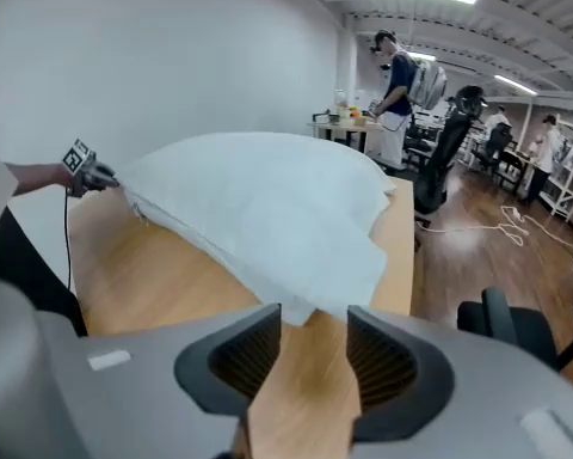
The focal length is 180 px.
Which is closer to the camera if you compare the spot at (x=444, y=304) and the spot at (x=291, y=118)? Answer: the spot at (x=444, y=304)
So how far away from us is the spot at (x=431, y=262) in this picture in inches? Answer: 44.8 inches
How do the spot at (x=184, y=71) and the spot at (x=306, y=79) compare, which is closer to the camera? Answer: the spot at (x=184, y=71)
